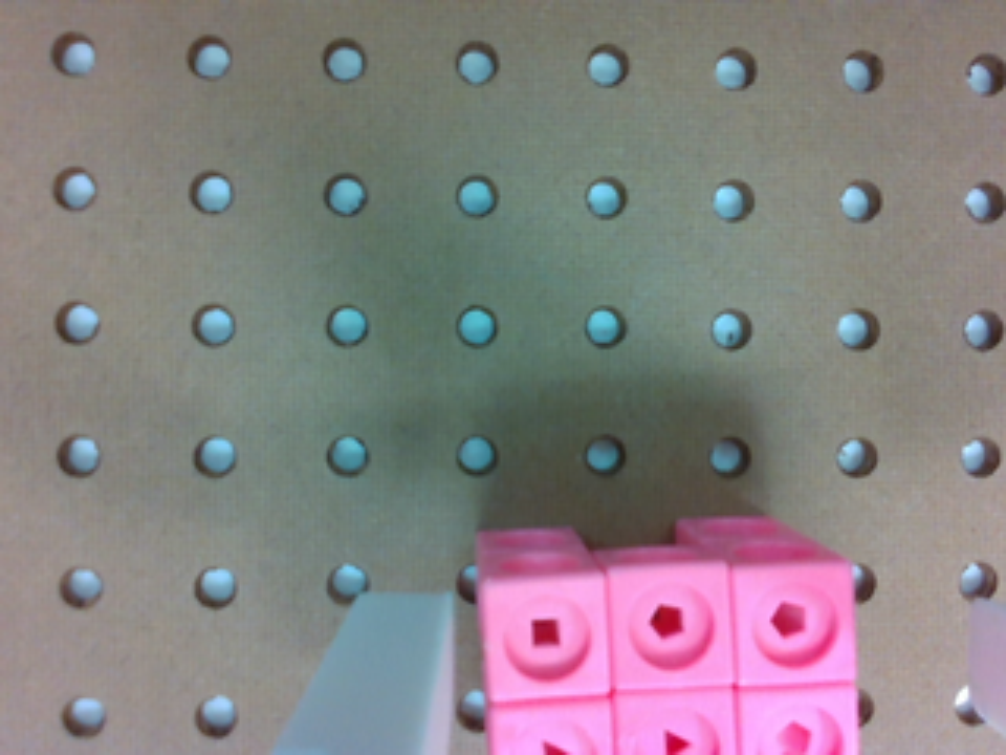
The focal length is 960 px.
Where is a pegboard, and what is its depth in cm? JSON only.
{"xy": [278, 127], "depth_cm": 18.6}
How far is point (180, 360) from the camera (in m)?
0.186
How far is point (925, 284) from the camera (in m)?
0.194
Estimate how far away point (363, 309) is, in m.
0.188
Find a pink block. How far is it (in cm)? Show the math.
Pixel: (668, 589)
Endpoints: (610, 621), (732, 612)
Span in pixels = sqrt((732 - 610)**2 + (621 - 612)**2) = 122 px
True span ~ 1.9 cm
Depth = focal length * true span / span in pixels = 960 * 1.9 / 122 = 15.0 cm
